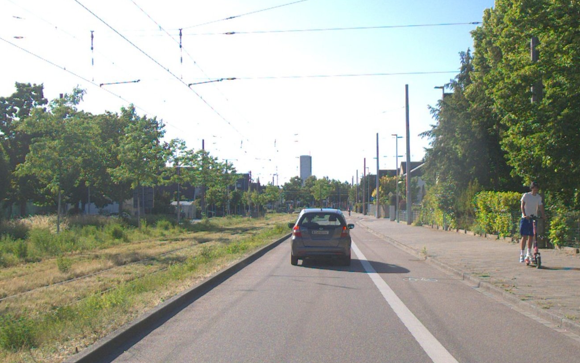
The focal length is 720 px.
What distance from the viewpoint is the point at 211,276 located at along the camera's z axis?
14306 millimetres

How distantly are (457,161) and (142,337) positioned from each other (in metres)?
31.8

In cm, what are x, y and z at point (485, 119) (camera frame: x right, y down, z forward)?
(1001, -303, 3643)

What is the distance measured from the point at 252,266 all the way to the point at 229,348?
1060 centimetres

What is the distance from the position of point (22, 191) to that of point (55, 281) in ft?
164

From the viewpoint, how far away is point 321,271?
17.1 meters

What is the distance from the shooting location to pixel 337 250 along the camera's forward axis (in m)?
18.8

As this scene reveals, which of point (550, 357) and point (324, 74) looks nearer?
point (550, 357)

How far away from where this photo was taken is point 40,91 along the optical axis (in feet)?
210

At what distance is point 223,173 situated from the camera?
7614cm

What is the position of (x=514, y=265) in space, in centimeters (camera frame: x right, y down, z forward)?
(538, 191, 1691)

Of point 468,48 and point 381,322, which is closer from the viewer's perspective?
point 381,322

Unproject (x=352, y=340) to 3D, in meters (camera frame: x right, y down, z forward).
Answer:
(0.72, 1.75, 8.26)

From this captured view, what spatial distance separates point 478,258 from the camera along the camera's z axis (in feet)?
61.9

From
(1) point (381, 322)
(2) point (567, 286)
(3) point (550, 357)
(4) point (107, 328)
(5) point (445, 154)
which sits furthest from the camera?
(5) point (445, 154)

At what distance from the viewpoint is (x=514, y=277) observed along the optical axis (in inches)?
564

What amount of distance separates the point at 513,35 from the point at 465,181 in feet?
65.7

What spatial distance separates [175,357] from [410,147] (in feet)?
192

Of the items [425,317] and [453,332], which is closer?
[453,332]

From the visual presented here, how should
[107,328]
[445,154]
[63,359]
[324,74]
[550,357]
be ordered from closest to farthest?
[63,359] < [550,357] < [107,328] < [324,74] < [445,154]

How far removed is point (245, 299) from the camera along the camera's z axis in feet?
38.8

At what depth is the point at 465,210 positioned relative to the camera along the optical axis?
38.0m

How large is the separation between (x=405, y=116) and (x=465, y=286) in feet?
169
